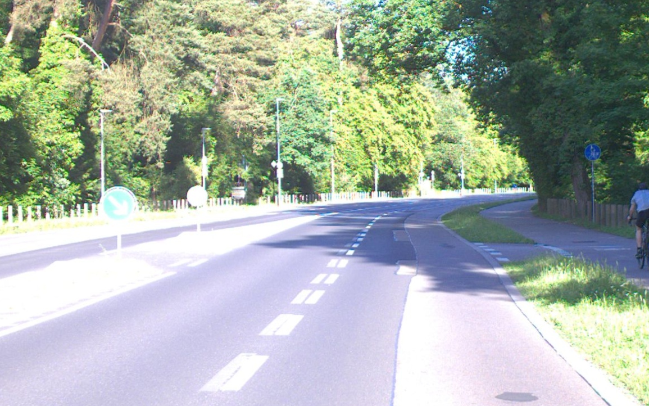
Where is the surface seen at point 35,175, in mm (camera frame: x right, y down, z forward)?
(-11960, -1139, 80148)

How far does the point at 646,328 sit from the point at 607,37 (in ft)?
145

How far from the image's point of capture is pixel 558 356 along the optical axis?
59.3ft

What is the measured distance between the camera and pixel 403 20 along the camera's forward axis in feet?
253

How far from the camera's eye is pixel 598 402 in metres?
14.0

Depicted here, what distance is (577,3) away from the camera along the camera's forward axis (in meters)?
74.2

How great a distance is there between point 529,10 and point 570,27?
290 cm

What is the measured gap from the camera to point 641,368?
16.2 metres

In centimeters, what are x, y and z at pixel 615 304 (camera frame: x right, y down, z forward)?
(367, 127, 2415)

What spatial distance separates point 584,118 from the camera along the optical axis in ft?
246

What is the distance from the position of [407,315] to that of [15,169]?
184 ft

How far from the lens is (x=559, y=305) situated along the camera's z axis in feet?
83.1

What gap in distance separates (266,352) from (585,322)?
4941 millimetres

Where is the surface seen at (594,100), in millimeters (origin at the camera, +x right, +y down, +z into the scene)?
(10596, -4006, 75287)

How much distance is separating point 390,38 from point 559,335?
57.5 m

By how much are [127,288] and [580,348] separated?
1099cm

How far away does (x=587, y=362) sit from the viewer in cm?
1733

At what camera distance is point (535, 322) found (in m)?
22.7
